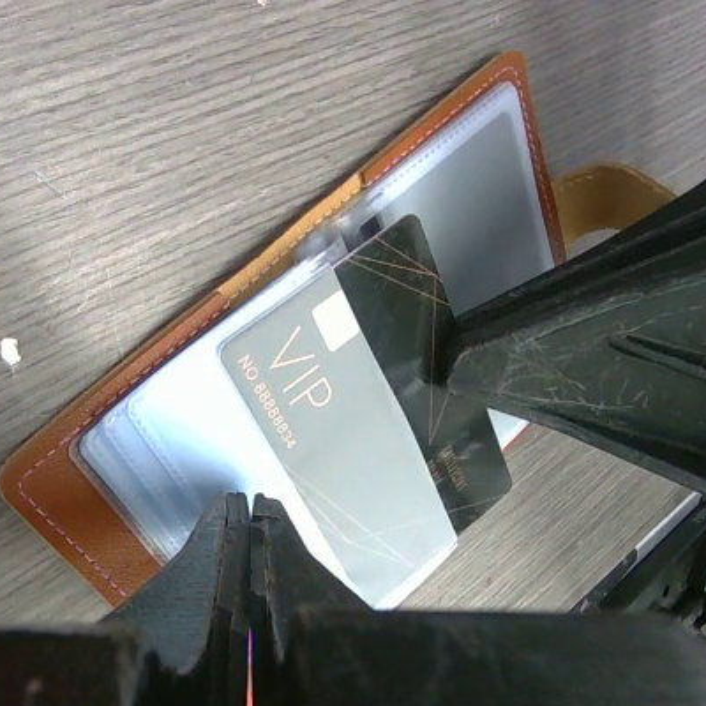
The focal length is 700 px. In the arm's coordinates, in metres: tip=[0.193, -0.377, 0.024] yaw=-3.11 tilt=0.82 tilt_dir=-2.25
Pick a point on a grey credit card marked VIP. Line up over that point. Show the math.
Grey credit card marked VIP: at (307, 378)
Where the gripper would land: (216, 495)
Gap right in the picture ≈ 0.017 m
Gap up in the picture ≈ 0.027 m
Picture right, in the arm's axes = (cos(yaw), sin(yaw)) = (cos(-3.11), sin(-3.11)) = (-1.000, -0.032)
Picture up, in the arm's axes = (-sin(yaw), cos(yaw)) = (0.032, -1.000)
Move = gap right · picture right + gap up · picture up = 0.017 · (-1.000, -0.032) + 0.027 · (0.032, -1.000) = (-0.016, -0.028) m
New position = tip + move = (0.193, -0.377) + (-0.016, -0.028) = (0.177, -0.405) m
Distance to move = √((-0.016)² + (-0.028)²) = 0.032 m
Lined up before moving (within 0.02 m)? 0.032 ≥ 0.02, so no
